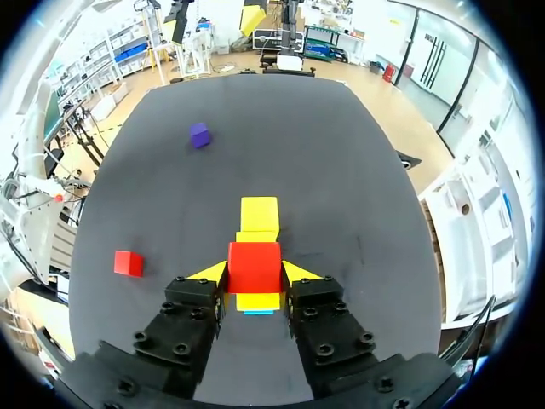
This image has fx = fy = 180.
Input: camera to the point at (389, 173) distance pls
Output: 28.7cm from the camera.
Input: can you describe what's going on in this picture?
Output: a black gripper with yellow fingertips is holding a red block over a dark table, with yellow blocks right by it. a couple of other small colored blocks sit farther out on the table. behind it is a bright lab-like room with shelves, equipment and glass doors.
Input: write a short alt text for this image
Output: a robot gripper holds a red block above a dark table with colorful blocks on it.
Input: What's the range from the camera to the red cube @ (253, 263)?
Output: About 10.2cm.
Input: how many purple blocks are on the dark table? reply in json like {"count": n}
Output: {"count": 1}
Input: Tell which is farther away: the point at (127, 193) or the point at (258, 80).
Output: The point at (258, 80), it's more distant.
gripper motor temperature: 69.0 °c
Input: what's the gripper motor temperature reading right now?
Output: the gripper motor temperature is 69.0 °c.
